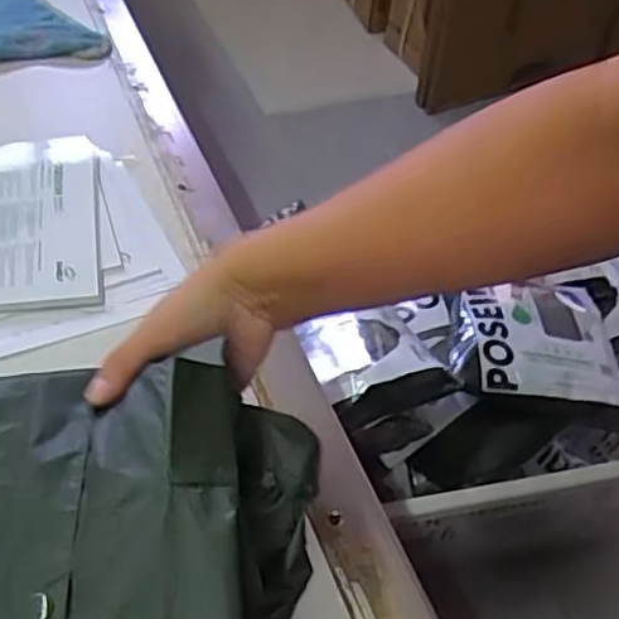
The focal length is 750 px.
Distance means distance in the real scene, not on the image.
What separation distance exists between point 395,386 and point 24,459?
680mm

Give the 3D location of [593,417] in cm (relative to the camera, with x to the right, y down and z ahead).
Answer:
(37.4, 15.4, 108.0)

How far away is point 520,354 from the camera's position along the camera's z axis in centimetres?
108.2

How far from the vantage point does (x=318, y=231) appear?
0.431 meters

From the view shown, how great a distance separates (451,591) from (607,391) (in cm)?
51.3

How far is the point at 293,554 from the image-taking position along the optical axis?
1.231ft

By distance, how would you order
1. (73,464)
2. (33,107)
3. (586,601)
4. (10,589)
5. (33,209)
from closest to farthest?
(10,589)
(73,464)
(33,209)
(33,107)
(586,601)

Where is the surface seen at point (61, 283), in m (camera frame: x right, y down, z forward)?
(-0.205, -0.021, 0.601)

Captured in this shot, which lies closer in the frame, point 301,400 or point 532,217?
point 532,217

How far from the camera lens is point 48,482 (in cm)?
35.5

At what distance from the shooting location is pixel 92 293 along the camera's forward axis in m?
0.597

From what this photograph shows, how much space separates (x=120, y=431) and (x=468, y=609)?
1.163m

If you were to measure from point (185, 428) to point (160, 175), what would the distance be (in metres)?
0.413

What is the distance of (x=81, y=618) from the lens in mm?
306

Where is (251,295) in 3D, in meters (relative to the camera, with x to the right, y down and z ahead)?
(-0.035, -0.006, 0.438)

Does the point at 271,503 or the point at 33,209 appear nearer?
the point at 271,503

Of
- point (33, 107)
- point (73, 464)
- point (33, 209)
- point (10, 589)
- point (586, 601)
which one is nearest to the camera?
point (10, 589)

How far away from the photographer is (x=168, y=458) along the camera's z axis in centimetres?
34.9

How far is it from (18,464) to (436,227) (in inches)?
9.78

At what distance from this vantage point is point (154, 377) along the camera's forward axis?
39.6 cm

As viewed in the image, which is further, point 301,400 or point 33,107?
point 33,107

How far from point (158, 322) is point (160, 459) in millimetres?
103

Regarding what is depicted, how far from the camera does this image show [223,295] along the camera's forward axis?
0.437 m
